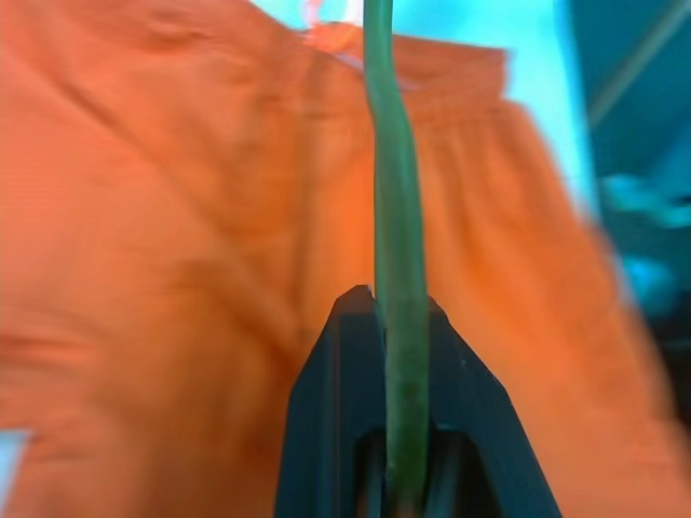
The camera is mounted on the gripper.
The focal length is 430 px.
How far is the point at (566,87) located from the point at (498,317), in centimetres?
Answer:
Close to 19.3 cm.
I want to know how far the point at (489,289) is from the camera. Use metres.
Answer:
Somewhere near 0.188 m.
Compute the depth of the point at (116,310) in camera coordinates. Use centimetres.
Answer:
About 15.6 cm from the camera.
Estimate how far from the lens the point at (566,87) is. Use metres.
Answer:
0.283 m.
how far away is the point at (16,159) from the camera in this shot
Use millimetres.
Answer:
179 mm.
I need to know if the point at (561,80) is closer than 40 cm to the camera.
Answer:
yes
